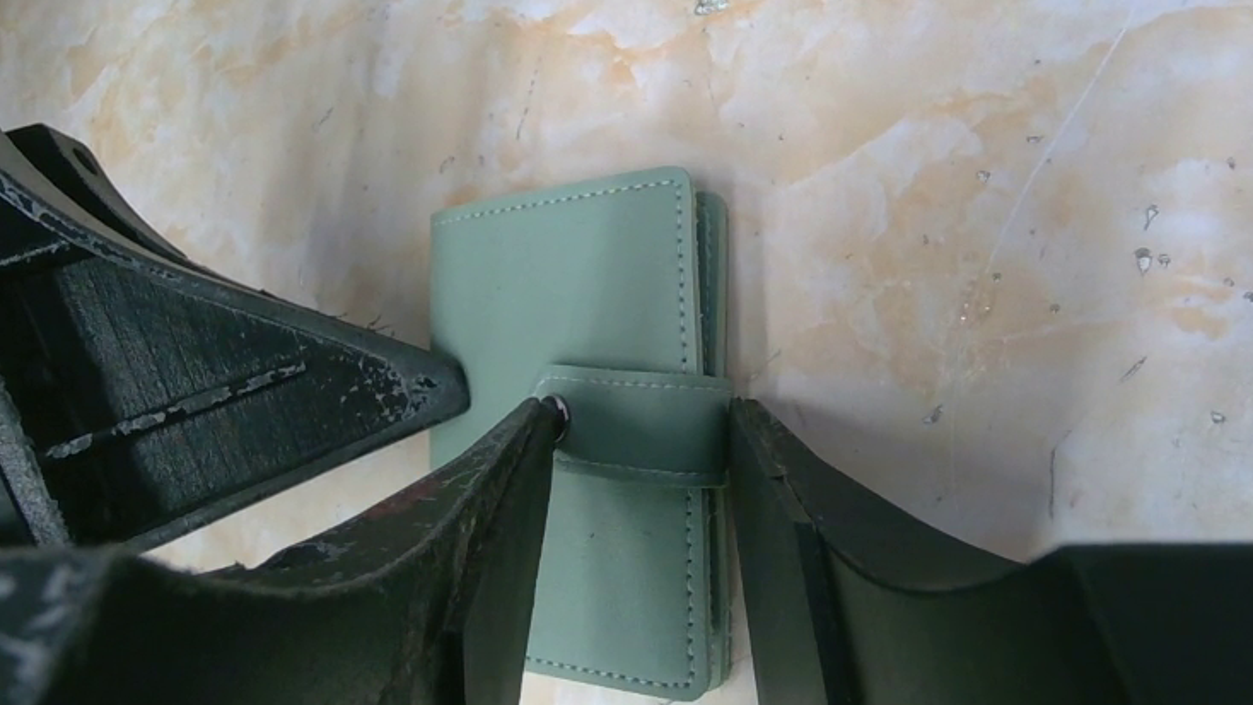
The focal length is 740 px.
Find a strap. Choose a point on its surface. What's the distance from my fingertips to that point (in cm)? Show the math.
Where the fingertips would meet: at (643, 414), depth ≈ 14.9 cm
Strap: at (649, 417), depth ≈ 14.4 cm
Forward = object depth - fingertip depth = 14.4 - 14.9 = -0.5 cm
Right of the fingertips ≈ 0.1 cm
Down from the fingertips ≈ 0.0 cm
Distance = √(forward² + right² + down²) = √((-0.5)² + 0.1² + 0.0²) = 0.5 cm
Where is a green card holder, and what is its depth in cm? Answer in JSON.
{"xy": [579, 268], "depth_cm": 15.9}
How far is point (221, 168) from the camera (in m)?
0.267
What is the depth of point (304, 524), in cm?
22.9
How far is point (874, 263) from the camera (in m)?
0.142
